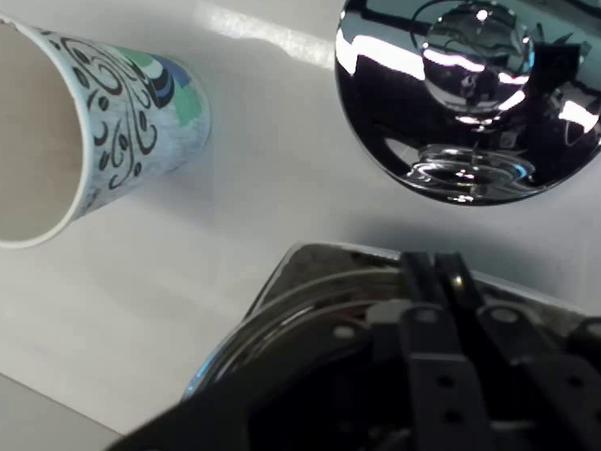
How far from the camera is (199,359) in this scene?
1.202 feet

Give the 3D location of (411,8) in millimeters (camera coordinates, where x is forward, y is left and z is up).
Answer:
(259, -49, 96)

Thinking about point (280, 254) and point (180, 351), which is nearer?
point (280, 254)

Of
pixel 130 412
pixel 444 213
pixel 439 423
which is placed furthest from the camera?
pixel 130 412

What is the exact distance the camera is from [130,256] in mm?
366

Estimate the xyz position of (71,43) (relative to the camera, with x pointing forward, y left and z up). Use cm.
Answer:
(23.0, 8.8, 7.0)

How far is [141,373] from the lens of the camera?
386mm

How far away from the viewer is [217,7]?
0.308 meters

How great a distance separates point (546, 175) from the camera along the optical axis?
25.8cm

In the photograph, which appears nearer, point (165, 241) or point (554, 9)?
point (554, 9)

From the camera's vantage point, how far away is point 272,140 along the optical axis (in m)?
0.314

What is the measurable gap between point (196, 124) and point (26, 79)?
0.080 metres

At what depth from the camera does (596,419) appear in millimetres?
86

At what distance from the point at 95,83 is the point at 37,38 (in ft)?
0.080

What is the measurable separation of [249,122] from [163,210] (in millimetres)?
78

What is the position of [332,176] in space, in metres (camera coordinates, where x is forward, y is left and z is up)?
(0.307, -0.017, 0.026)

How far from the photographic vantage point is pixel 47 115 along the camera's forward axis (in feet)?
0.894

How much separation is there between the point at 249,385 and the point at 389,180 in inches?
8.15

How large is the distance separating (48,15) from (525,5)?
0.260 m

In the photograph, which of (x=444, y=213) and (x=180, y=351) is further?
(x=180, y=351)

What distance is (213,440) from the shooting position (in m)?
0.090

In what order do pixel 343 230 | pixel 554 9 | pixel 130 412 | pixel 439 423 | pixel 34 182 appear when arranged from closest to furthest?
pixel 439 423, pixel 554 9, pixel 34 182, pixel 343 230, pixel 130 412

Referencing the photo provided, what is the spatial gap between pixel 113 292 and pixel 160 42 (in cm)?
15.8
